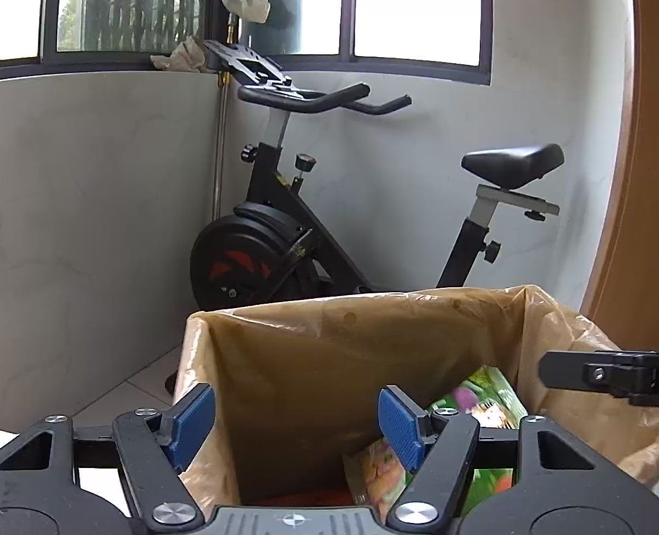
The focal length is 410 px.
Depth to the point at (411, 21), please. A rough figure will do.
1210 mm.
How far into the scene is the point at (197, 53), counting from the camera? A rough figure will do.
1268 mm.
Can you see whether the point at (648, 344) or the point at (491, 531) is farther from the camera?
The point at (648, 344).
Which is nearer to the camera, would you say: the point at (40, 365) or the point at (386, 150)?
The point at (40, 365).
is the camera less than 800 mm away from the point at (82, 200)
No.
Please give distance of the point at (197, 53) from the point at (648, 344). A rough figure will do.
1517 mm.
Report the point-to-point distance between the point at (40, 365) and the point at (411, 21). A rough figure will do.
1584 mm.
